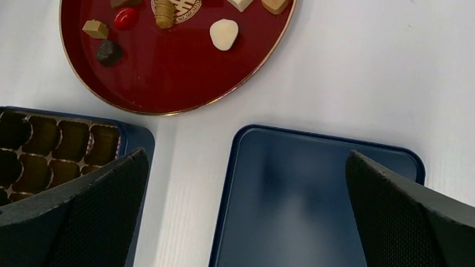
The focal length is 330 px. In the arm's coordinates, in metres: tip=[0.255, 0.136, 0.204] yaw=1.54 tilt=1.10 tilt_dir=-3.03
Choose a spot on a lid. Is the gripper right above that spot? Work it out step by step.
Lid: pixel (309, 228)
Going straight down, the gripper lands at: (299, 174)
Error right in the image ~ 0.009 m
Error up in the image ~ -0.052 m
Image right, in the arm's axes = (cos(yaw), sin(yaw)) = (cos(1.54), sin(1.54)) = (0.031, 1.000)
Image up, in the arm's axes = (-sin(yaw), cos(yaw)) = (-1.000, 0.031)
Move = error right * image right + error up * image up = 0.009 * (0.031, 1.000) + (-0.052) * (-1.000, 0.031) = (0.052, 0.007) m
Goal = tip + move = (0.255, 0.136) + (0.052, 0.007) = (0.307, 0.143) m
Length of the move = sqrt(0.052**2 + 0.007**2) = 0.052 m
Lined up (within 0.02 m)? 0.052 >= 0.02, so no
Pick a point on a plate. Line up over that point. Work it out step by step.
Plate: pixel (176, 76)
Going straight down, the gripper lands at: (299, 174)
Error right in the image ~ -0.138 m
Error up in the image ~ 0.112 m
Image right, in the arm's axes = (cos(yaw), sin(yaw)) = (cos(1.54), sin(1.54)) = (0.031, 1.000)
Image up, in the arm's axes = (-sin(yaw), cos(yaw)) = (-1.000, 0.031)
Move = error right * image right + error up * image up = -0.138 * (0.031, 1.000) + 0.112 * (-1.000, 0.031) = (-0.116, -0.135) m
Goal = tip + move = (0.255, 0.136) + (-0.116, -0.135) = (0.139, 0.001) m
Length of the move = sqrt((-0.116)**2 + (-0.135)**2) = 0.178 m
Lined up already (within 0.02 m)? 0.178 >= 0.02, so no
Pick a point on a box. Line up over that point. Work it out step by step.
Box: pixel (136, 137)
Going straight down, the gripper lands at: (299, 174)
Error right in the image ~ -0.162 m
Error up in the image ~ 0.037 m
Image right, in the arm's axes = (cos(yaw), sin(yaw)) = (cos(1.54), sin(1.54)) = (0.031, 1.000)
Image up, in the arm's axes = (-sin(yaw), cos(yaw)) = (-1.000, 0.031)
Move = error right * image right + error up * image up = -0.162 * (0.031, 1.000) + 0.037 * (-1.000, 0.031) = (-0.042, -0.161) m
Goal = tip + move = (0.255, 0.136) + (-0.042, -0.161) = (0.213, -0.025) m
Length of the move = sqrt((-0.042)**2 + (-0.161)**2) = 0.166 m
Lined up already (within 0.02 m)? 0.166 >= 0.02, so no
